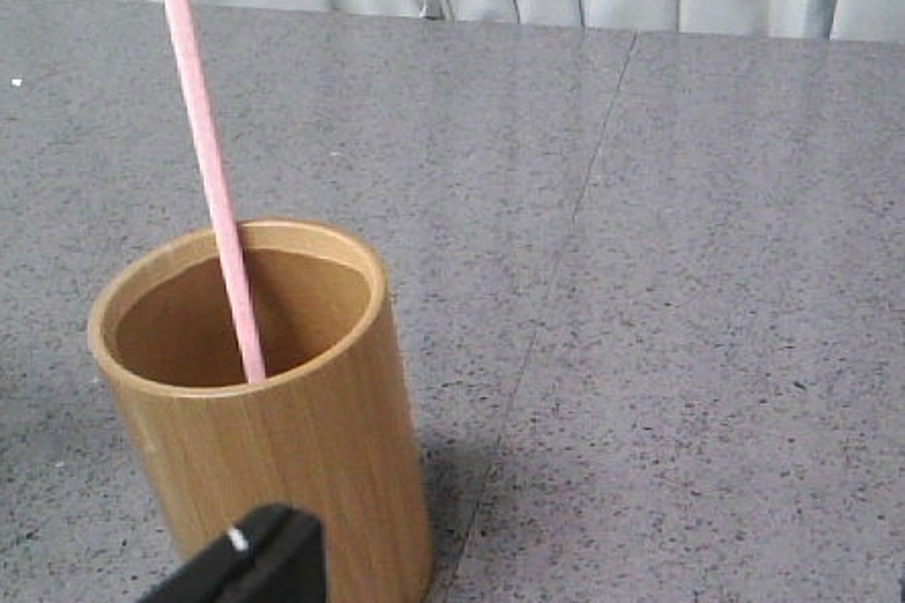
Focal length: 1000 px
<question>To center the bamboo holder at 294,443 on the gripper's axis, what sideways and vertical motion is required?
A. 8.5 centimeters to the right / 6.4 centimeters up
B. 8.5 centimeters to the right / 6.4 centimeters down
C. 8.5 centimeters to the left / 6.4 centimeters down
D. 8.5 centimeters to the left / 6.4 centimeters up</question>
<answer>C</answer>
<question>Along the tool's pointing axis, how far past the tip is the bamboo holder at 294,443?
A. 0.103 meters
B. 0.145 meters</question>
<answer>B</answer>
